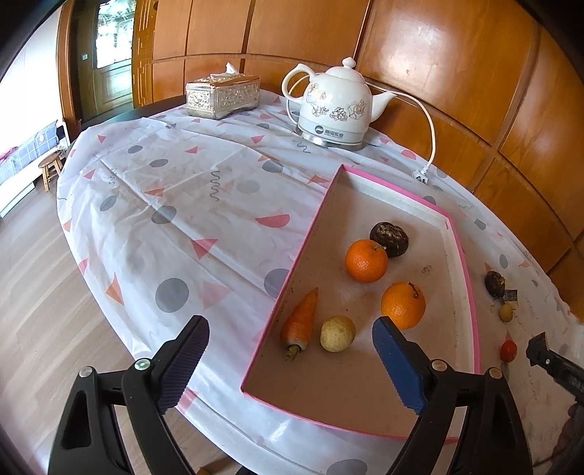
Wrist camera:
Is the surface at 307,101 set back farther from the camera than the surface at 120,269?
yes
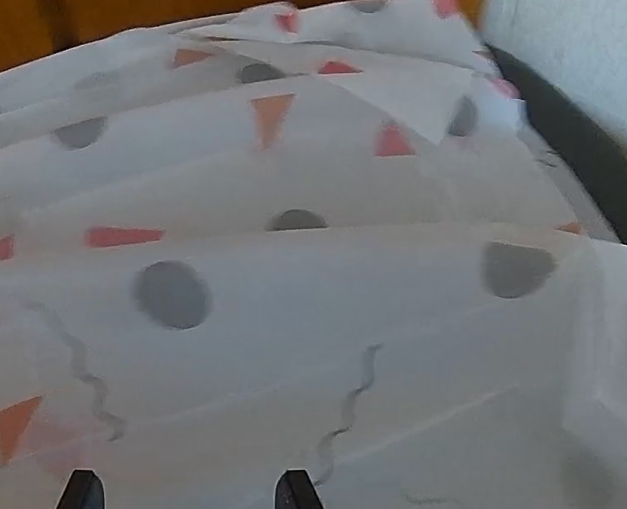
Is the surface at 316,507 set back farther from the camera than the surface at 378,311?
no
